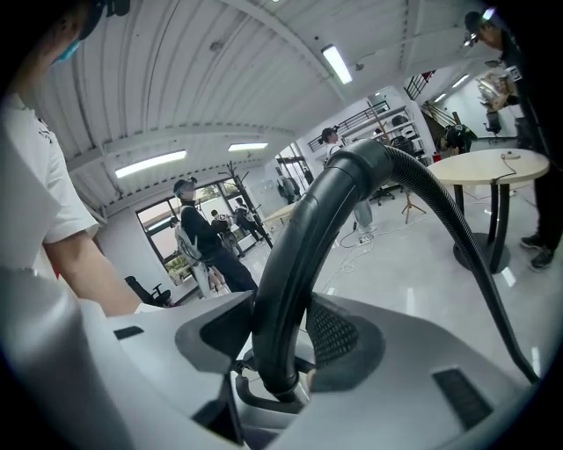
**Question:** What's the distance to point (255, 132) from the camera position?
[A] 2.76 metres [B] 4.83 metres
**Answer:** [A] 2.76 metres

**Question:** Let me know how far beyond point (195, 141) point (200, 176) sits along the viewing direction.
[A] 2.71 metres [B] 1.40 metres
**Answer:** [B] 1.40 metres

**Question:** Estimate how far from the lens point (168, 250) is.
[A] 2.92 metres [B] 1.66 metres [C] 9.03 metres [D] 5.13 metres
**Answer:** [A] 2.92 metres

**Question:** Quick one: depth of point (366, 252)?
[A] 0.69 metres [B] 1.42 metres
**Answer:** [B] 1.42 metres

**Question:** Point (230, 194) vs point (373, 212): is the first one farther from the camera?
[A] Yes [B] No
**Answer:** [A] Yes

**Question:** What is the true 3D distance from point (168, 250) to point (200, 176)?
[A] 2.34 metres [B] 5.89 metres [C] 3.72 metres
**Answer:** [A] 2.34 metres

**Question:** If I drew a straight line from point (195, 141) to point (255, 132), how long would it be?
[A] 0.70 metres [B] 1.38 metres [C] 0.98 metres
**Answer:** [B] 1.38 metres

